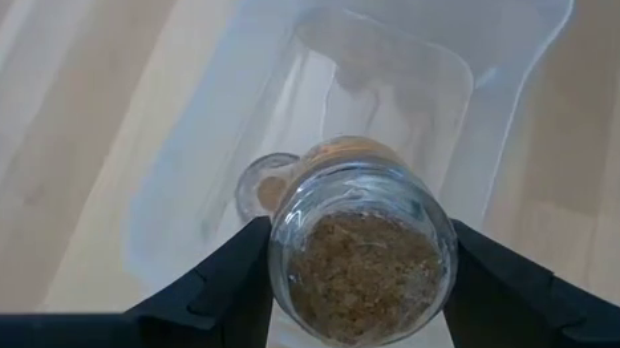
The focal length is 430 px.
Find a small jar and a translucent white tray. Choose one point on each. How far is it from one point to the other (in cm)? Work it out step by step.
Small jar: pixel (363, 238), depth ≈ 8.2 cm
Translucent white tray: pixel (377, 49), depth ≈ 26.7 cm
Gap in the image plane ≈ 9.2 cm
Depth gap = 26.7 - 8.2 = 18.5 cm
Distance = √(gap in the image plane² + depth gap²) = √(9.2² + 18.5²) = 20.7 cm
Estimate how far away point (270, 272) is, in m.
0.088
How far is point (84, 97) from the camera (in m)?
0.252
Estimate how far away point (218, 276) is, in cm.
7.2
